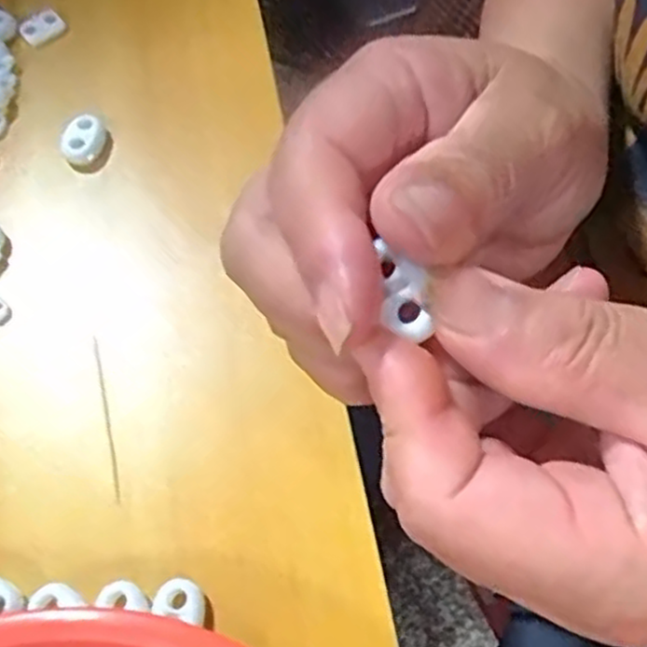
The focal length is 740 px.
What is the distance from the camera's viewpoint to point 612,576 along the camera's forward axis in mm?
117

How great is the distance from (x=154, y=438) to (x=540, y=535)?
15.6cm

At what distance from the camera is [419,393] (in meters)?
0.133

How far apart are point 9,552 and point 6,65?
0.205 m

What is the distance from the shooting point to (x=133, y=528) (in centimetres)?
23.1

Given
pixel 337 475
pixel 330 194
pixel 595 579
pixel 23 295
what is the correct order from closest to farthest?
pixel 595 579, pixel 330 194, pixel 337 475, pixel 23 295

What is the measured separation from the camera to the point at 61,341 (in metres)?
0.267

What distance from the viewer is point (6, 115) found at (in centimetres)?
31.7

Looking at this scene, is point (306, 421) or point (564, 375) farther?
point (306, 421)

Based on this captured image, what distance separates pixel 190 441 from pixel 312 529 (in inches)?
2.02

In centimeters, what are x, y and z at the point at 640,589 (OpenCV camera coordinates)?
(5.3, 4.4, 11.7)

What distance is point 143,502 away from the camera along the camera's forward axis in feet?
0.772

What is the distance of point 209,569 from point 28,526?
0.200 ft

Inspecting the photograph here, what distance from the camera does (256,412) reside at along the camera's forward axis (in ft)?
0.822

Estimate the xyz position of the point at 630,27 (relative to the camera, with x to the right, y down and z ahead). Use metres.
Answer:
(0.090, -0.086, 0.220)

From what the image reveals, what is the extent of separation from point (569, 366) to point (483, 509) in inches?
1.20

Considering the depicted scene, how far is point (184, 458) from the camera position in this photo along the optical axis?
24.3 cm

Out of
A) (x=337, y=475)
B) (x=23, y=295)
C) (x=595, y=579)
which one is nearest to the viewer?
(x=595, y=579)

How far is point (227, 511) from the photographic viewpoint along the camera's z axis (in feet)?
0.757

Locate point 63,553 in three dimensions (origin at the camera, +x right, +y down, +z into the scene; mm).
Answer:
(-80, 71, 228)

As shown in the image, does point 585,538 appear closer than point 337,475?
Yes

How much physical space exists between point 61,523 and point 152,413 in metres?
0.044

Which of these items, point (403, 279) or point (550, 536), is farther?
point (403, 279)
